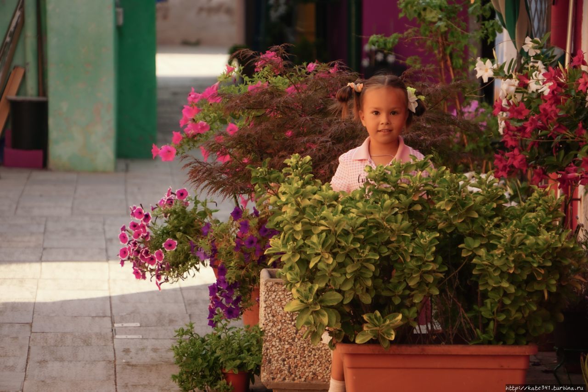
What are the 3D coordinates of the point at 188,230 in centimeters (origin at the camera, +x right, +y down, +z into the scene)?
(-58, 19, 955)

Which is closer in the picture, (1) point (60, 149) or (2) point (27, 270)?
(2) point (27, 270)

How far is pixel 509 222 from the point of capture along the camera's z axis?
6.27 meters

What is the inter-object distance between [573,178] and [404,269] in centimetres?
183

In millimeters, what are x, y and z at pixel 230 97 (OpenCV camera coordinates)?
(-333, -515, 9125)

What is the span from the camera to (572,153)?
796 centimetres

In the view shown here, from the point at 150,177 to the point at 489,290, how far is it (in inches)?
585

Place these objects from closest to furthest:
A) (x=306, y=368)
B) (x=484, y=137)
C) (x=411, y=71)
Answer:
(x=306, y=368)
(x=411, y=71)
(x=484, y=137)

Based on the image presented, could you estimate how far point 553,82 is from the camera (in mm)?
7777

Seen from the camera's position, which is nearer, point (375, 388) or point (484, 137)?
point (375, 388)

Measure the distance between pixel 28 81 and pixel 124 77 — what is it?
7.44 feet

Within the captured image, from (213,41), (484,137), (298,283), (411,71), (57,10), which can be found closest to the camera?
(298,283)

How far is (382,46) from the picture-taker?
13.3 meters

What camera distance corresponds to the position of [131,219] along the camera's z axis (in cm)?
1622

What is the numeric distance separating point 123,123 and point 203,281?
1073 cm

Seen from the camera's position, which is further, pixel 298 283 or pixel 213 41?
pixel 213 41

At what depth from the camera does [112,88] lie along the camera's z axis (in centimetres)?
2061

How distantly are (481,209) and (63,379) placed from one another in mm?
3170

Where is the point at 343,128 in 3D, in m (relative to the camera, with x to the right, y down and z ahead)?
(0.24, -0.33, 8.47)

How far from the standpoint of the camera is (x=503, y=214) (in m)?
6.42

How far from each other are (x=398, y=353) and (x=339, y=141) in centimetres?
262

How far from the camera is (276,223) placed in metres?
7.07

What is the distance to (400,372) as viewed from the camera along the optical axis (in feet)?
20.3
